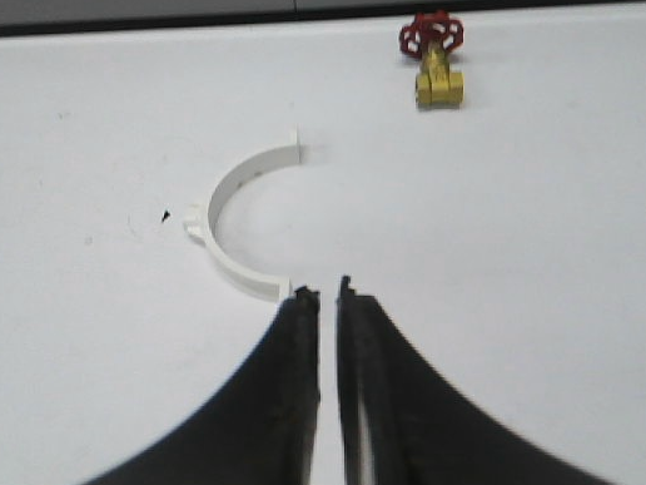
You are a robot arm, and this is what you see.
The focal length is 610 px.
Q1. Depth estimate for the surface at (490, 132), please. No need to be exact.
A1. 45 centimetres

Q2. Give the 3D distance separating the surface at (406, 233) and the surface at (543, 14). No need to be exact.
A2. 28 centimetres

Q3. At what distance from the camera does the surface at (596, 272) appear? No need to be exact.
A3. 37 centimetres

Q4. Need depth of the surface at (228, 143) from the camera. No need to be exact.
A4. 46 centimetres

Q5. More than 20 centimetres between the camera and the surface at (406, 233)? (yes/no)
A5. Yes

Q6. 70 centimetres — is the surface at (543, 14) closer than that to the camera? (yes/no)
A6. Yes

